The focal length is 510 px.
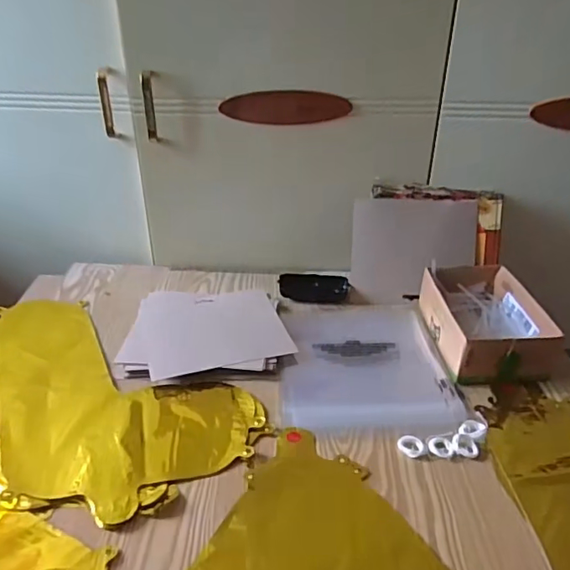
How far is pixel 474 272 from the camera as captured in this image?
31.63 inches

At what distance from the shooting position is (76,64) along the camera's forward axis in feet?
3.749

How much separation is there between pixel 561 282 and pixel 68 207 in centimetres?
110.7

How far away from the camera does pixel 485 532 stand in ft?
1.567

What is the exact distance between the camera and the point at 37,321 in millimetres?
740

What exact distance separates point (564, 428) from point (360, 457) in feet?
0.802

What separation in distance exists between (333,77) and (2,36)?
2.351 feet

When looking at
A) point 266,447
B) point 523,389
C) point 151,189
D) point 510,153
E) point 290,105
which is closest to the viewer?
point 266,447

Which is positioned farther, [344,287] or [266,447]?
[344,287]

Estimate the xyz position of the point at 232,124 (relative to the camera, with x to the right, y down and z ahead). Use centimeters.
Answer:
(-8.4, -25.8, 82.1)

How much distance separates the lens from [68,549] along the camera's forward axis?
454 mm

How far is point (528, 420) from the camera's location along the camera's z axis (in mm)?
598

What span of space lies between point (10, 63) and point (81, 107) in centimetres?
15.7

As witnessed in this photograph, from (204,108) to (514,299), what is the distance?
1.821 feet

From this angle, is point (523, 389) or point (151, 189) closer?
point (523, 389)

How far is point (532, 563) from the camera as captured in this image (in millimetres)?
450

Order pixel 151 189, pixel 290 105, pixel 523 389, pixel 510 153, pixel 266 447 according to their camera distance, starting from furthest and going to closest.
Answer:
pixel 510 153 > pixel 151 189 > pixel 290 105 > pixel 523 389 > pixel 266 447

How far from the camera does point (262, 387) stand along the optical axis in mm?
643

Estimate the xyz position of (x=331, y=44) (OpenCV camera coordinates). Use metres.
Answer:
(0.073, -0.375, 0.797)

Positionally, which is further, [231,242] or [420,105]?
[231,242]

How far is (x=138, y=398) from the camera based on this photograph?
623mm

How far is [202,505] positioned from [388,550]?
0.179m

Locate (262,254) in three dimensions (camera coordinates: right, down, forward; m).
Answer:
(-0.038, -0.053, 0.884)
